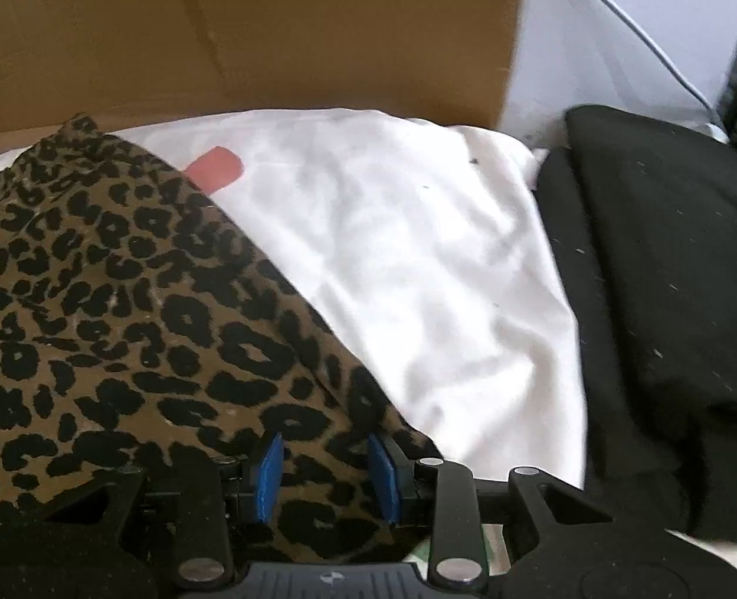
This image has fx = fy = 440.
[request] distance from camera to the point at (64, 91)?
Options: 0.51 m | 0.18 m | 0.25 m | 0.36 m
[reply] 0.36 m
[request] I'd like to know how much farther the white sheet at pixel (398, 246) is than the point at (131, 494) from where the camera is.
Options: 0.24 m | 0.06 m | 0.10 m | 0.16 m
[reply] 0.16 m
[request] What is the range offset of the point at (562, 247) behind the point at (288, 451)?
Options: 0.05 m | 0.12 m
[reply] 0.05 m
[request] How do the point at (338, 546) and the point at (265, 273) compare, which is closer to the camera?
Options: the point at (265, 273) | the point at (338, 546)
[reply] the point at (338, 546)
